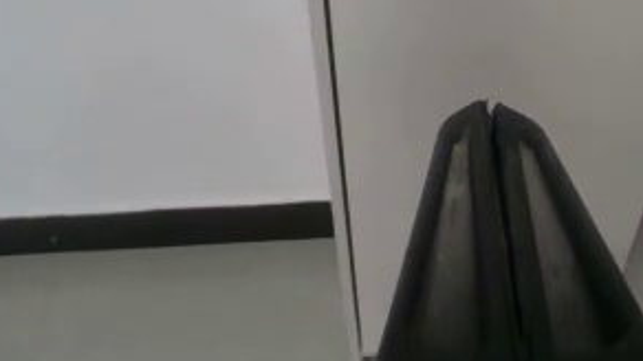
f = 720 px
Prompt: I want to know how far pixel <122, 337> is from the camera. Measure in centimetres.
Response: 94.1 centimetres or so.

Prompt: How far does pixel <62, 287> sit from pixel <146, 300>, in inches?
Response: Roughly 4.5 inches in a straight line.

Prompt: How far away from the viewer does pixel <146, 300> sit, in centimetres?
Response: The depth is 97.0 centimetres.

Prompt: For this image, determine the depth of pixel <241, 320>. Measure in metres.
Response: 0.938 metres.

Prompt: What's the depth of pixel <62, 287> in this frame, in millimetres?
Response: About 995 millimetres.

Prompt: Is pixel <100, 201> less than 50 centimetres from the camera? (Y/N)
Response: N

